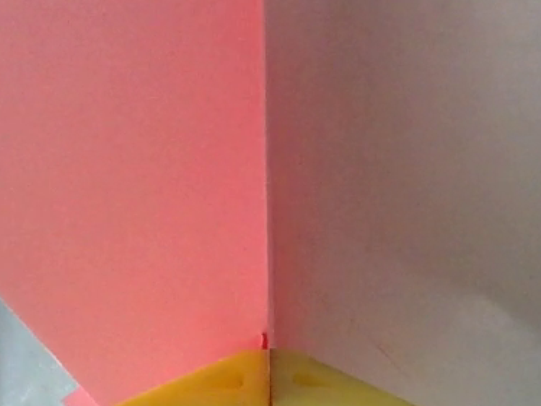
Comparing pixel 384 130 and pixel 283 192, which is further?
pixel 283 192

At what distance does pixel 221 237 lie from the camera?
138mm

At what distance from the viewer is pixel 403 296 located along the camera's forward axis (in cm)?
11.1

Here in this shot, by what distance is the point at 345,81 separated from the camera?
10.4 centimetres

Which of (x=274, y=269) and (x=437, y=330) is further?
(x=274, y=269)

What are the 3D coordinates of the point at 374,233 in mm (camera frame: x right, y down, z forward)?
(20, 6, 111)

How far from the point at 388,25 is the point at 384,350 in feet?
0.21

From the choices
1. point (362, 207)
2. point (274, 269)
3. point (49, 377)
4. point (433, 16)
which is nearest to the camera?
point (433, 16)

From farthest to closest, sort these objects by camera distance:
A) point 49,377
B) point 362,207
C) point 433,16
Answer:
point 49,377 > point 362,207 > point 433,16

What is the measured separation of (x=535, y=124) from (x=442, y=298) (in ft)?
0.12

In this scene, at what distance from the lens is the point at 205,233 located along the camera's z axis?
14.1cm

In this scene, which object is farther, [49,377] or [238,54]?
[49,377]

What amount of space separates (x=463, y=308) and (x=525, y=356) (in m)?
0.01

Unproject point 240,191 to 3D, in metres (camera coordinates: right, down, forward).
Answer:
(-0.007, -0.003, 0.130)

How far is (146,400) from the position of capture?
0.07 meters

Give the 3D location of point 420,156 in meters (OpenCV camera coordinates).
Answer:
(0.026, -0.008, 0.099)

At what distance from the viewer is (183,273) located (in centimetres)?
15.0

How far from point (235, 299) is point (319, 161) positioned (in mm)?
48

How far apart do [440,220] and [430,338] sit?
25 millimetres

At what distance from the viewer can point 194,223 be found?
142 mm

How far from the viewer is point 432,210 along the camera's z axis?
0.10 metres

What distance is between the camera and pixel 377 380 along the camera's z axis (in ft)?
0.40
